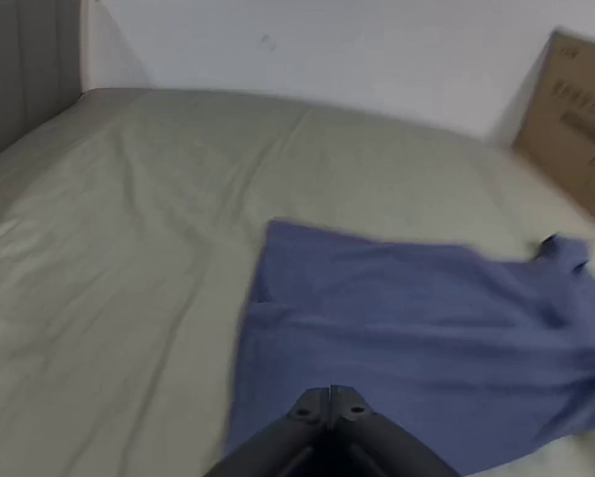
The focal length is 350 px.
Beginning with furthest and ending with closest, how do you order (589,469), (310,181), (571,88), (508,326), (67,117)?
(571,88), (67,117), (310,181), (508,326), (589,469)

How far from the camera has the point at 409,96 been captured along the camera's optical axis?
1042mm

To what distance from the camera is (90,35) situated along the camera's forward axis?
863 millimetres

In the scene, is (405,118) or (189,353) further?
(405,118)

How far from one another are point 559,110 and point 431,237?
84.9cm

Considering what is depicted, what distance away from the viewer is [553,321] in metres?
0.368

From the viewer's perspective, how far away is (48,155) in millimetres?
544

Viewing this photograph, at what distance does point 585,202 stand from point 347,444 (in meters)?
1.062

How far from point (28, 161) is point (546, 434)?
2.838ft

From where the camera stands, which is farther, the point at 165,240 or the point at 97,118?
the point at 97,118

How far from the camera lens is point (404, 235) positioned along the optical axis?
0.493 meters

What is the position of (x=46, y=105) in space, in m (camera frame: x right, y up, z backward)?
(-0.672, 0.351, -0.735)

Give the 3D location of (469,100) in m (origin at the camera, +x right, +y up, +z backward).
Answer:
(0.583, 0.481, -1.043)

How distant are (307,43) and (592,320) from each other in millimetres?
985

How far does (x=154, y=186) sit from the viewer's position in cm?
50.2

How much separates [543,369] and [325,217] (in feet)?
1.154

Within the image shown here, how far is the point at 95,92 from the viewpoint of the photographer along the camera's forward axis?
875 mm

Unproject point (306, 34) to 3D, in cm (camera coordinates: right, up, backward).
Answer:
(1.8, 60.2, -92.3)

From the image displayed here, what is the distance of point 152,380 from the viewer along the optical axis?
267 mm

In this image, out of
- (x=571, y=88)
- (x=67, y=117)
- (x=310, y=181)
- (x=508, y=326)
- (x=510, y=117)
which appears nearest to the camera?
(x=508, y=326)

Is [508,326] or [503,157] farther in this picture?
[503,157]

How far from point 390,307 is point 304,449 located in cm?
31.1

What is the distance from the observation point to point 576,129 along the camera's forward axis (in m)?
0.794
